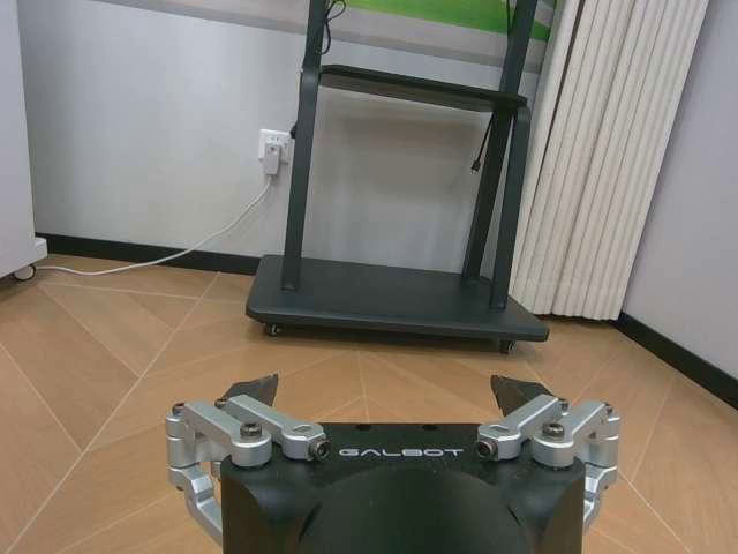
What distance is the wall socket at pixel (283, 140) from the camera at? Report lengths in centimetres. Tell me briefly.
The distance from the camera to the wall socket at pixel (283, 140) is 128.3 cm.
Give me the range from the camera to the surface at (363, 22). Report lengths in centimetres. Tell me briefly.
Along the camera's viewing axis, the surface at (363, 22) is 121.6 cm out.
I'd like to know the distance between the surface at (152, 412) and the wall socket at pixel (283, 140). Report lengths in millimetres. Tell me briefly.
The distance from the surface at (152, 412) to the wall socket at pixel (283, 140) is 844 mm.
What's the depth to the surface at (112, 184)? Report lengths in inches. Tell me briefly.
Seen from the camera, the surface at (112, 184) lies at a depth of 50.8 in.
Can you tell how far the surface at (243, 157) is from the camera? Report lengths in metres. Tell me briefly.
Relative to the camera, the surface at (243, 157) sits at a depth of 1.297 m.
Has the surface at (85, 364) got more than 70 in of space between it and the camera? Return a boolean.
False
